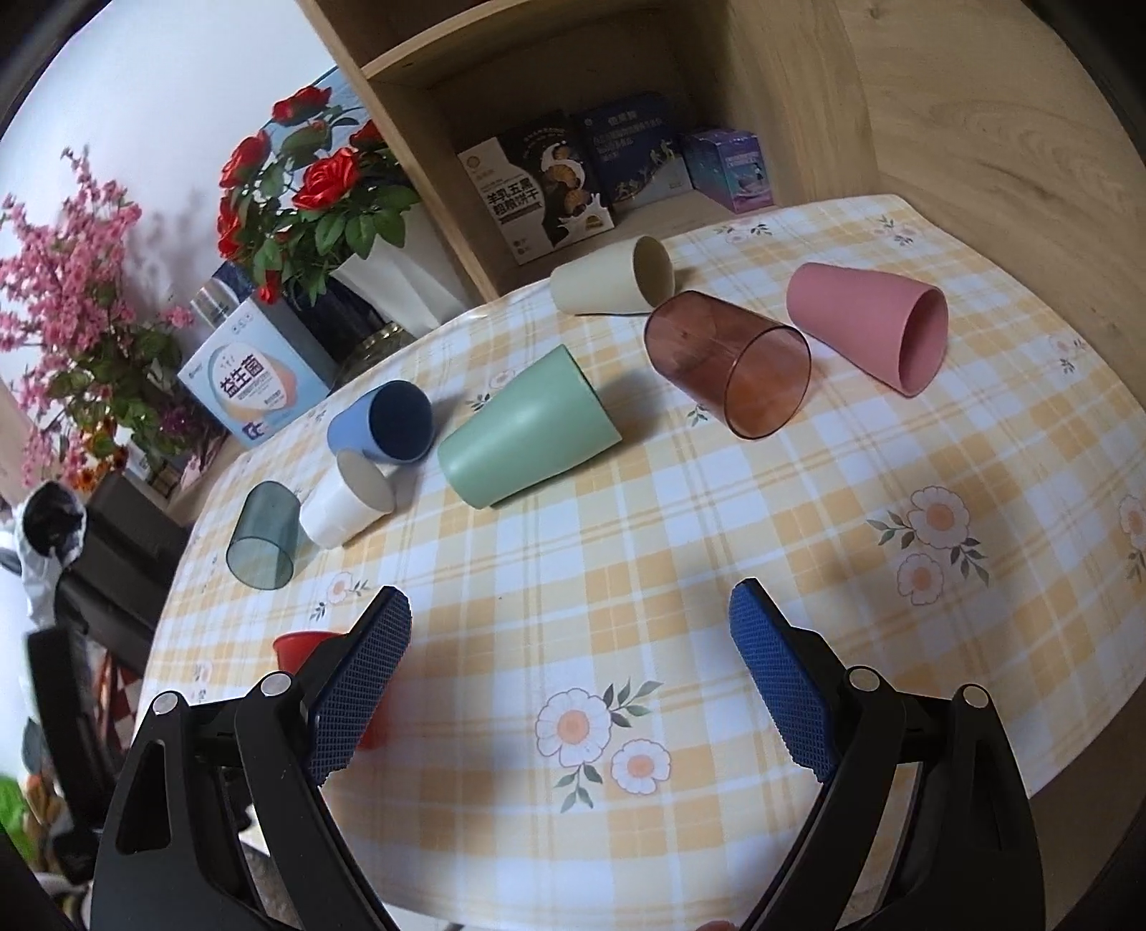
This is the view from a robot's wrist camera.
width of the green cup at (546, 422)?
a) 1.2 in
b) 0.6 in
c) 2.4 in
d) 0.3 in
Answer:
c)
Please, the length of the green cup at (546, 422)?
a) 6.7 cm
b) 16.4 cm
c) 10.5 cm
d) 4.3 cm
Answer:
c)
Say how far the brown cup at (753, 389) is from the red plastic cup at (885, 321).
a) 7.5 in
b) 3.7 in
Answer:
b)
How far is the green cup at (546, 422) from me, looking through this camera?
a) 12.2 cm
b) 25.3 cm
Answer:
b)
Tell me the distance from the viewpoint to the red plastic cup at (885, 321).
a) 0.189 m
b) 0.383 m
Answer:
a)
